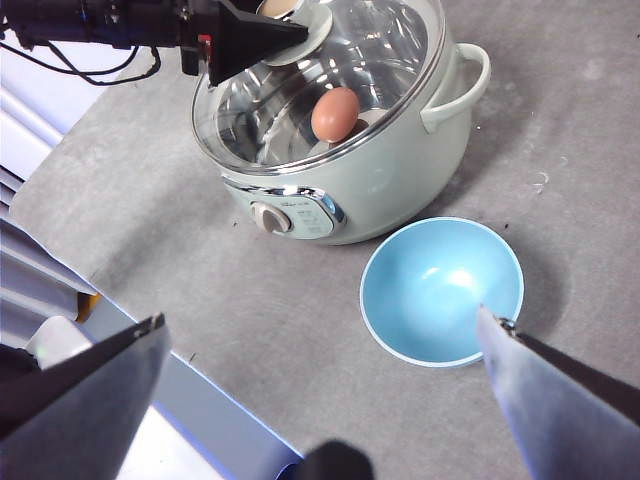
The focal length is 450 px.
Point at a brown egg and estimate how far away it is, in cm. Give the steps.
Pixel: (336, 114)
Edge pixels: (326, 142), (344, 87)
Span in pixels = sqrt((344 - 326)^2 + (142 - 87)^2) = 58 px
Physical span ≈ 5.7 cm
Distance from the camera = focal length * physical span / span in pixels = 450 * 5.7 / 58 = 44.2 cm
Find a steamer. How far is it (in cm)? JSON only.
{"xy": [389, 180], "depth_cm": 35.8}
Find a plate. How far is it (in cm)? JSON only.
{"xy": [441, 291], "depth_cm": 37.8}
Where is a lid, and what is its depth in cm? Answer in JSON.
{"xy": [379, 60], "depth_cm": 44.2}
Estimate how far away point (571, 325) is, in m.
0.338
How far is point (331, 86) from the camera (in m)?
0.474
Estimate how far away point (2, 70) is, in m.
1.173
